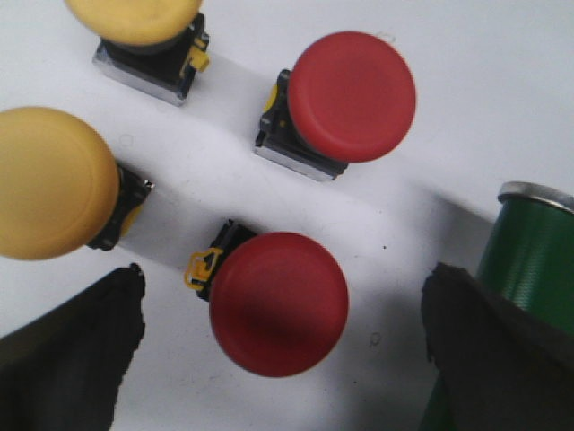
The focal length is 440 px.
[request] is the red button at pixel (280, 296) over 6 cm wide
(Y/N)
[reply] N.
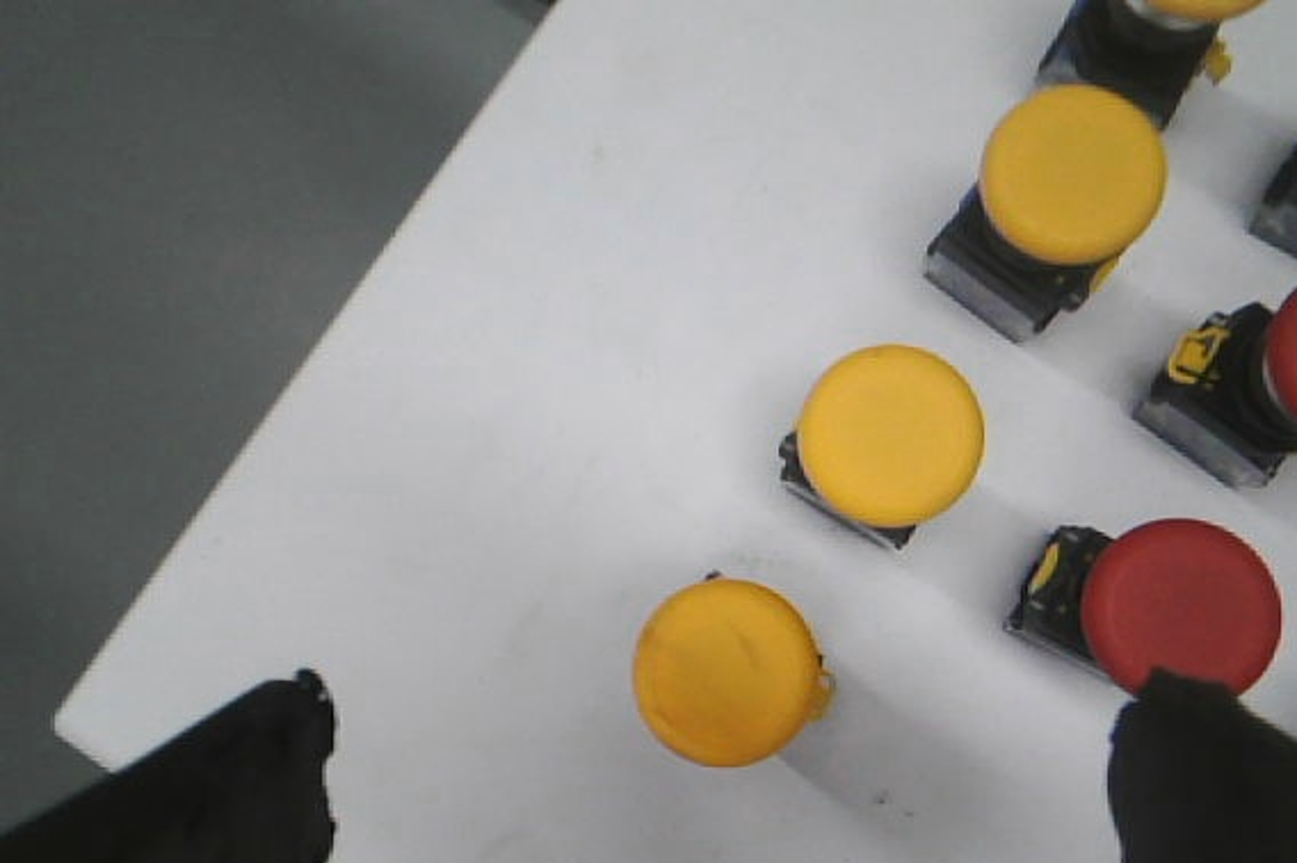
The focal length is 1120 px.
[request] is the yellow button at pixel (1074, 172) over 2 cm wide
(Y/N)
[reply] Y.
